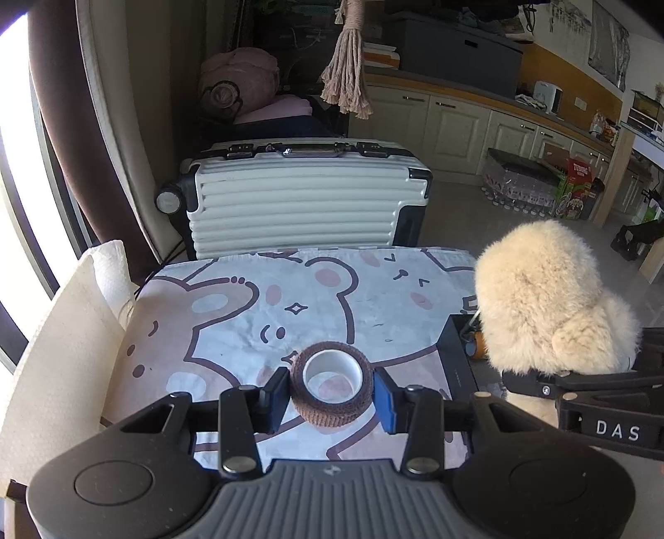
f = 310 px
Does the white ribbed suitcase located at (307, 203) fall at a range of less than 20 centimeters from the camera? no
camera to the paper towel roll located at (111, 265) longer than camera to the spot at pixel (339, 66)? yes
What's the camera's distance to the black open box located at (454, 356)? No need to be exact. 39 centimeters
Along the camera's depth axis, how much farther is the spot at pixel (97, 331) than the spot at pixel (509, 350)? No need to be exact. 24 centimeters
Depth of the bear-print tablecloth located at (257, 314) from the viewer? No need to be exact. 50 centimeters
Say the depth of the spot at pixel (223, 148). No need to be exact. 57 centimeters
